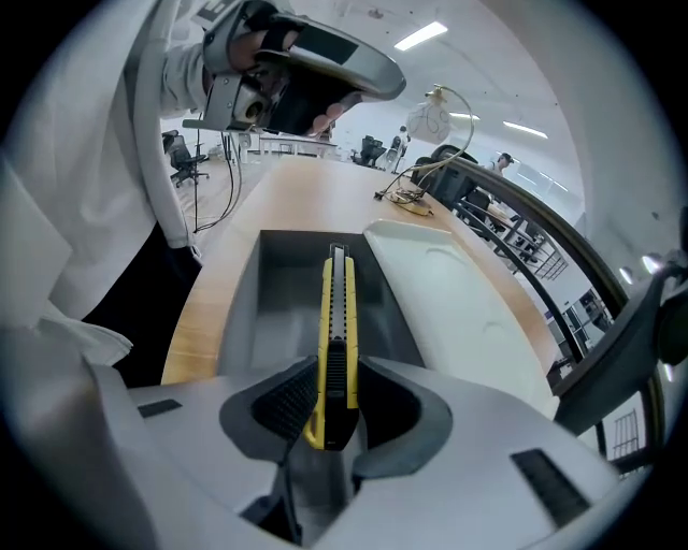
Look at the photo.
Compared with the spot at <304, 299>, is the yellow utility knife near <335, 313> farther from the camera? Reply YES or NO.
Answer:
NO
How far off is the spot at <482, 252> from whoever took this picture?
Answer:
42.2 cm from the camera.
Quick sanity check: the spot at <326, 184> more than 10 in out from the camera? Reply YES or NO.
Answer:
YES
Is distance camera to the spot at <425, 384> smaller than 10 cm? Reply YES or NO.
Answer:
YES
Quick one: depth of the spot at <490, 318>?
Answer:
Somewhere near 11.4 cm.
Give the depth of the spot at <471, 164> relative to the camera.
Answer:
Maybe 58.1 cm.
